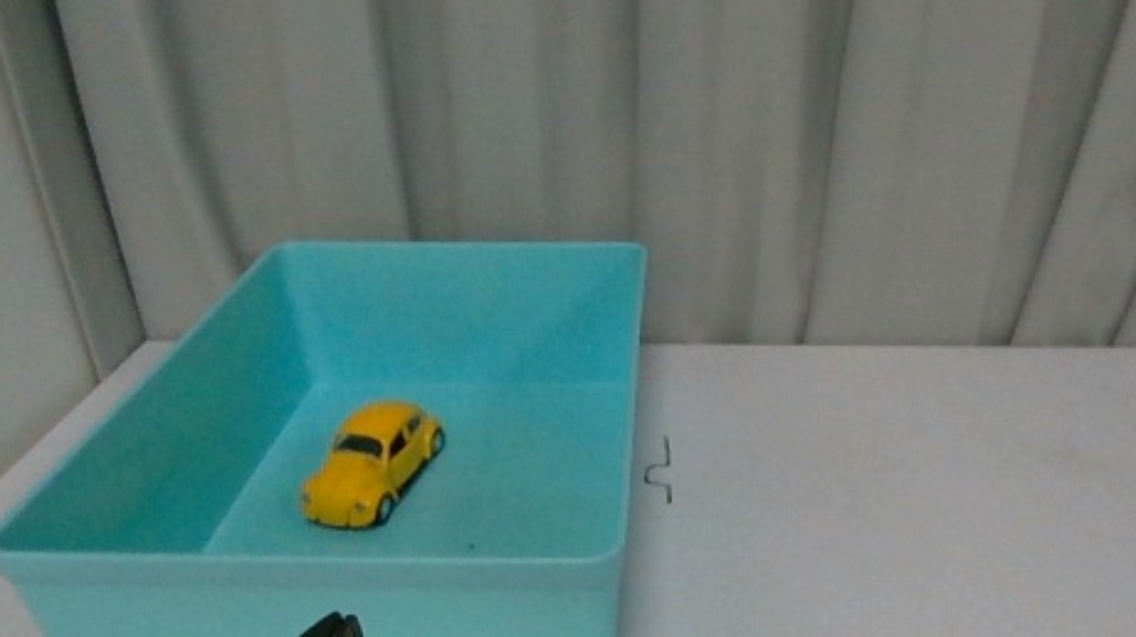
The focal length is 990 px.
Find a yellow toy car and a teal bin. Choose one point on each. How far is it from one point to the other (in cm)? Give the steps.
Yellow toy car: pixel (381, 448), depth ≈ 51.5 cm
Teal bin: pixel (156, 499), depth ≈ 47.2 cm
Offset in the image plane ≈ 10.0 cm
Depth offset = 51.5 − 47.2 = 4.3 cm
Total distance = √(offset in the image plane² + depth offset²) = √(10.0² + 4.3²) = 10.9 cm
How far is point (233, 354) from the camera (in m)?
0.550
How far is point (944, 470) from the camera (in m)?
0.585
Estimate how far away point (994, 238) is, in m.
0.629
